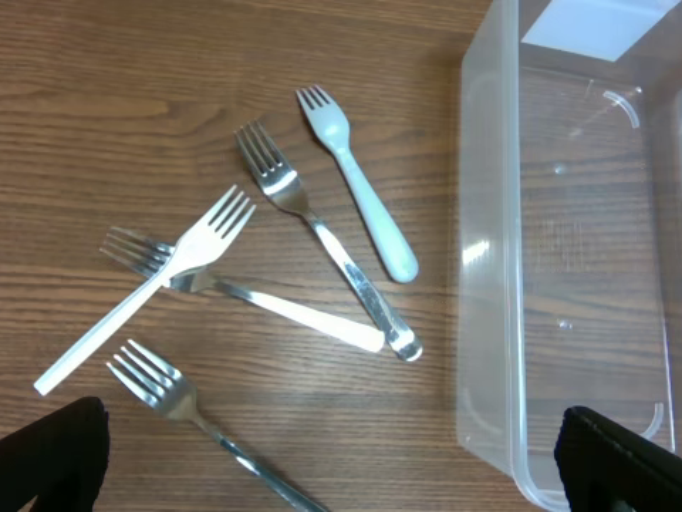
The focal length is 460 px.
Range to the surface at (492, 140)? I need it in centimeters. 26.9 cm
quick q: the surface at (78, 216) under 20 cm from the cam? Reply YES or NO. NO
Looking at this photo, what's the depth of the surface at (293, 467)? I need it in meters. 0.281 m
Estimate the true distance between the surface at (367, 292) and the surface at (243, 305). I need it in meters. 0.082 m
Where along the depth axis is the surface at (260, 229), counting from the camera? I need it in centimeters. 31.2 cm
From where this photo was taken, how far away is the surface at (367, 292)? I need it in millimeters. 311 mm
